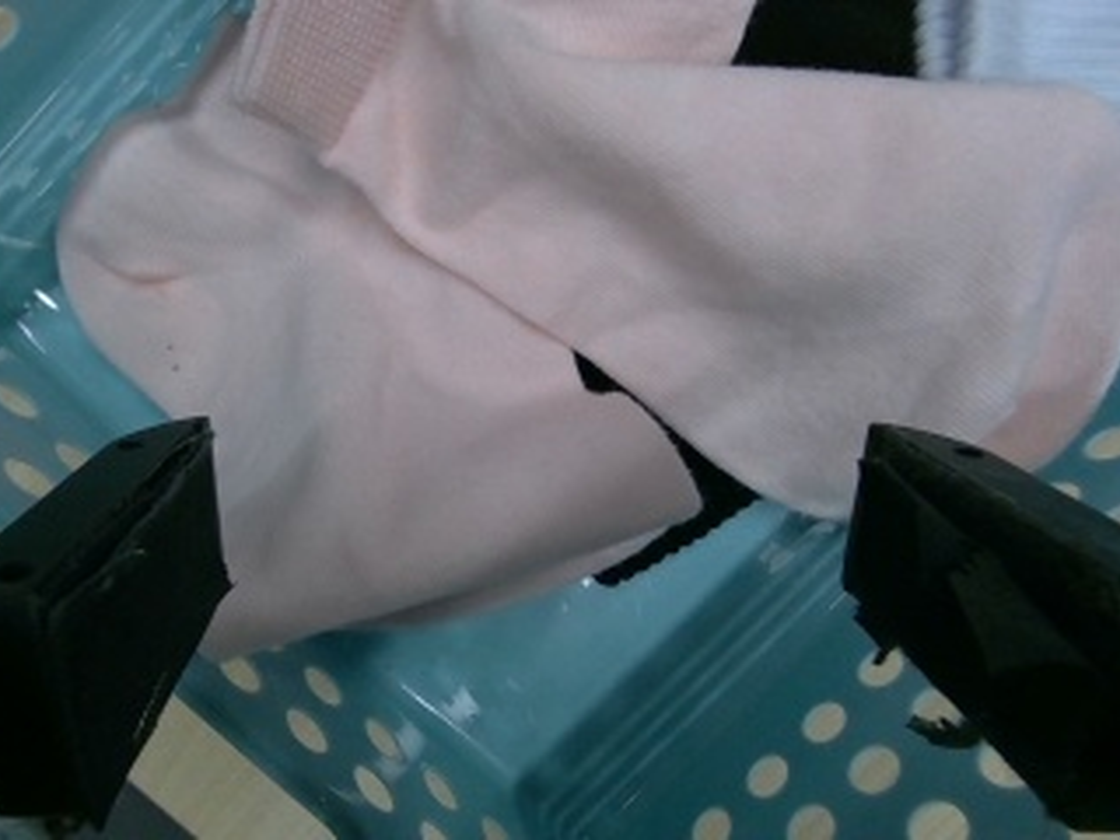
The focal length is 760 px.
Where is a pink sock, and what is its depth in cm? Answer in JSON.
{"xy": [460, 351], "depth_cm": 13.6}
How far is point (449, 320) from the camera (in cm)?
13.7
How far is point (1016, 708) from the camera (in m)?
0.071
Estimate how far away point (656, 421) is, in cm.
13.8
